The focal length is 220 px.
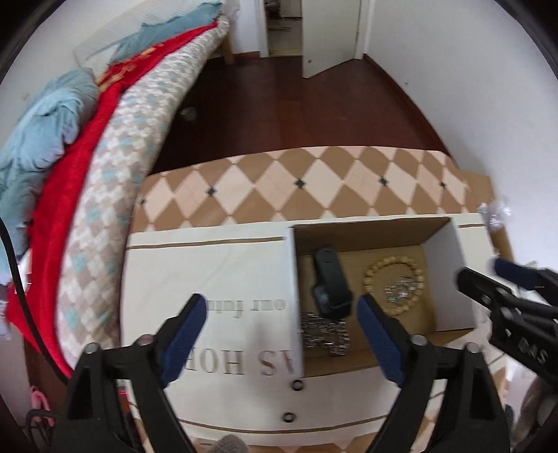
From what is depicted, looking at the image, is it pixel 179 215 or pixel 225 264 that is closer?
pixel 225 264

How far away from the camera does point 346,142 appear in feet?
2.977

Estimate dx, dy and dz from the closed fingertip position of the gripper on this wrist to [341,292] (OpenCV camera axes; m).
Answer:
(0.053, 0.013, 0.043)

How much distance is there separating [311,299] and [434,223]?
0.156 meters

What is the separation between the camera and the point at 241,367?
19.2cm

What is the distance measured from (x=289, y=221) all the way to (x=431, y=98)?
1244 mm

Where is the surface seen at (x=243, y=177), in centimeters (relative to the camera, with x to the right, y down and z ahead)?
(-5.1, -8.1, 28.4)

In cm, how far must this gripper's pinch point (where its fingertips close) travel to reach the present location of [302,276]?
10.0

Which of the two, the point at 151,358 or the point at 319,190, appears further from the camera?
the point at 319,190

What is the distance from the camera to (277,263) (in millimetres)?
237

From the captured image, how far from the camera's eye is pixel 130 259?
0.805 ft

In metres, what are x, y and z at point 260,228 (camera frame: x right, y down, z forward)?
(-0.024, -0.009, 0.254)

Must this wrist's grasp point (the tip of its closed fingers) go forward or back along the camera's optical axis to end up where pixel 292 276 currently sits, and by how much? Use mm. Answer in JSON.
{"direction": "forward", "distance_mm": 29}

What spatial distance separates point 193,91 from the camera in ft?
3.973

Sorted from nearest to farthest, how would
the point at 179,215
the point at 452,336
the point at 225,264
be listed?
the point at 452,336
the point at 225,264
the point at 179,215

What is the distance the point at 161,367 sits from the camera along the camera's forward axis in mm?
58

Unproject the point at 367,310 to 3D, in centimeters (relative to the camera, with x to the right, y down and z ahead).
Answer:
(4.2, 3.6, 9.4)

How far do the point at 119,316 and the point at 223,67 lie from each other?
1953 millimetres

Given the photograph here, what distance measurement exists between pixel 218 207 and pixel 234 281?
0.100 meters

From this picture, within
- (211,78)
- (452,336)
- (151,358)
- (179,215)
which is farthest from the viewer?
(211,78)

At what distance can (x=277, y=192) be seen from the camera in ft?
0.893

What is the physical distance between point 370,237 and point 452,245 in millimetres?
95

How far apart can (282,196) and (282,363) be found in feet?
0.649

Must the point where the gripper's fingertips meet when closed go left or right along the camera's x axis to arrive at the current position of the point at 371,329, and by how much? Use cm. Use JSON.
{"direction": "right", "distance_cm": 4.3}

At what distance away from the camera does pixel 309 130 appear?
0.945 m

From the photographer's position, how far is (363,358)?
0.522 ft
